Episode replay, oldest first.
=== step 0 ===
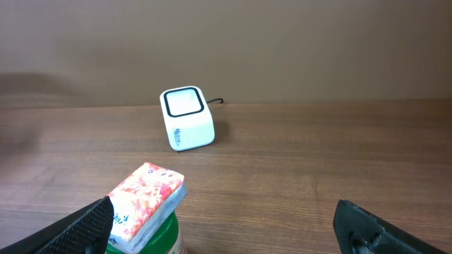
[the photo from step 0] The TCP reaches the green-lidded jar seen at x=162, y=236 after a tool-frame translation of 5.1 cm left, 9.0 cm down and 6.1 cm forward.
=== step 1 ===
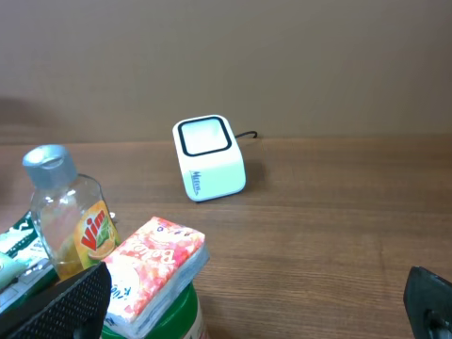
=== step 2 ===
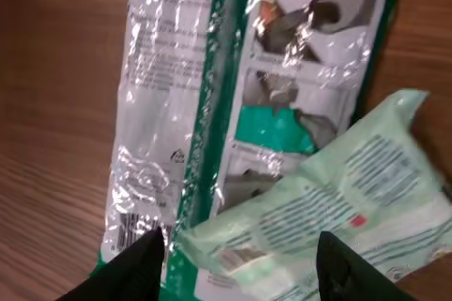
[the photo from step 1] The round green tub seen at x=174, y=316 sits 11.9 cm from the gripper's fingertips.
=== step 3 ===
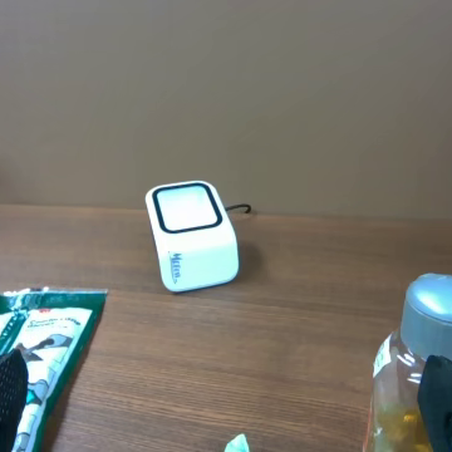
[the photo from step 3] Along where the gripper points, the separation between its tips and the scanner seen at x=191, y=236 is 32.5 cm.
